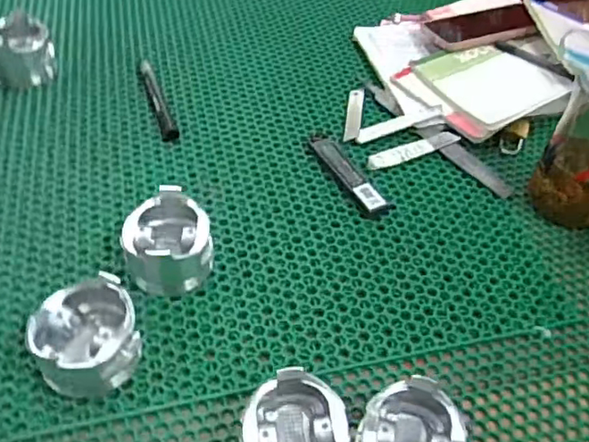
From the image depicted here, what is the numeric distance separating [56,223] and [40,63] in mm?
235

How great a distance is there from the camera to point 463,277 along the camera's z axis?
53.6cm

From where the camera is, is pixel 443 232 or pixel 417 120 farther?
pixel 417 120

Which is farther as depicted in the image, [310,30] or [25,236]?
[310,30]

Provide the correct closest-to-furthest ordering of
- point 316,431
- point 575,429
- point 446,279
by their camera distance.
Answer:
1. point 316,431
2. point 575,429
3. point 446,279

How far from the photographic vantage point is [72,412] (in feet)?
1.45

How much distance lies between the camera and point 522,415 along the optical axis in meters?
0.46

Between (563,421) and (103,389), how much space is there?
35.1cm

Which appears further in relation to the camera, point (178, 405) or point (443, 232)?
point (443, 232)

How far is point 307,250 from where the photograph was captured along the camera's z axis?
1.801ft

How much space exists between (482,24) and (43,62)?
0.54m

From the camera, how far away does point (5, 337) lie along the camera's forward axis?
1.572 ft

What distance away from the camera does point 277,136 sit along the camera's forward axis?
65.4 cm

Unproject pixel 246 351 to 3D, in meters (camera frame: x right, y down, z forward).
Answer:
(-0.037, 0.103, 0.480)

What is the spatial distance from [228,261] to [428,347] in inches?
7.45

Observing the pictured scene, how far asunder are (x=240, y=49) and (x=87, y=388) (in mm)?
471

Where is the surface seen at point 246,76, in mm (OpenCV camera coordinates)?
(-57, -175, 728)

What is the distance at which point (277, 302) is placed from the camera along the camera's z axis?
51.1cm

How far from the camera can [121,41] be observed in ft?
2.53

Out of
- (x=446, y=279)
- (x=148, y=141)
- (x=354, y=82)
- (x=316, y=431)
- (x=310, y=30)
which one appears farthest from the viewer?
(x=310, y=30)

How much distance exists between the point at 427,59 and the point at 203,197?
32.9 cm

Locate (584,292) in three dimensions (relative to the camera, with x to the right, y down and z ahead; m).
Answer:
(0.265, 0.065, 0.531)

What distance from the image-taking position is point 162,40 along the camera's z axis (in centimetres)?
76.9
